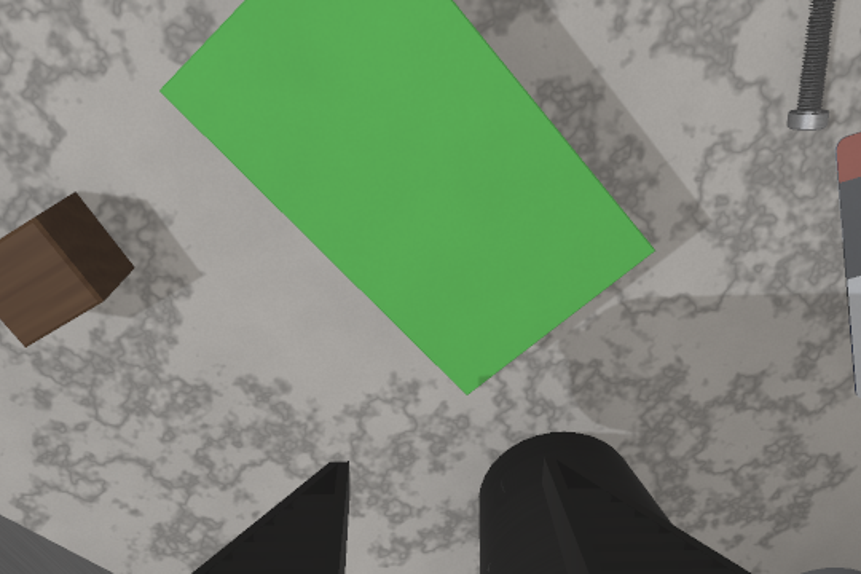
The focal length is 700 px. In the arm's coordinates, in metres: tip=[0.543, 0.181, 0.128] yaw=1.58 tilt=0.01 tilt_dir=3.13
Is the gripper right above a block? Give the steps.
Block: pixel (412, 169)
Where the gripper would land: (425, 307)
Error right in the image ≈ -0.005 m
Error up in the image ≈ 0.049 m
Image right, in the arm's axes = (cos(yaw), sin(yaw)) = (cos(1.58), sin(1.58)) = (-0.009, 1.000)
Image up, in the arm's axes = (-sin(yaw), cos(yaw)) = (-1.000, -0.009)
Move = error right × image right + error up × image up = -0.005 × (-0.009, 1.000) + 0.049 × (-1.000, -0.009) = (-0.049, -0.005) m
New position = tip + move = (0.543, 0.181) + (-0.049, -0.005) = (0.494, 0.176) m
Length of the move = √((-0.049)² + (-0.005)²) = 0.049 m
Lined up (within 0.02 m)? 0.049 ≥ 0.02, so no
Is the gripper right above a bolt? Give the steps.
Bolt: pixel (813, 70)
Where the gripper would land: (425, 307)
Error right in the image ≈ 0.098 m
Error up in the image ≈ 0.066 m
Image right, in the arm's axes = (cos(yaw), sin(yaw)) = (cos(1.58), sin(1.58)) = (-0.009, 1.000)
Image up, in the arm's axes = (-sin(yaw), cos(yaw)) = (-1.000, -0.009)
Move = error right × image right + error up × image up = 0.098 × (-0.009, 1.000) + 0.066 × (-1.000, -0.009) = (-0.067, 0.097) m
New position = tip + move = (0.543, 0.181) + (-0.067, 0.097) = (0.476, 0.278) m
Length of the move = √((-0.067)² + 0.097²) = 0.118 m
Lined up (within 0.02 m)? 0.118 ≥ 0.02, so no
